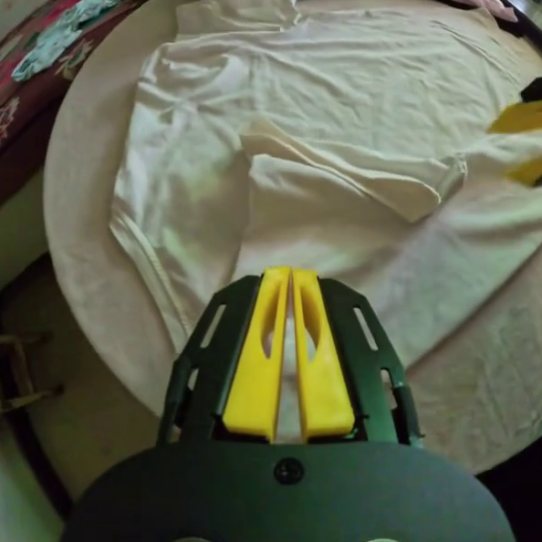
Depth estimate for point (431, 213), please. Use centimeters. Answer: 18.9 cm
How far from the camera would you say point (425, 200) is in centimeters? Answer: 17.9 cm
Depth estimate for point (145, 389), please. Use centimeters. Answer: 18.8 cm
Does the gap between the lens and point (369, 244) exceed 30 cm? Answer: no
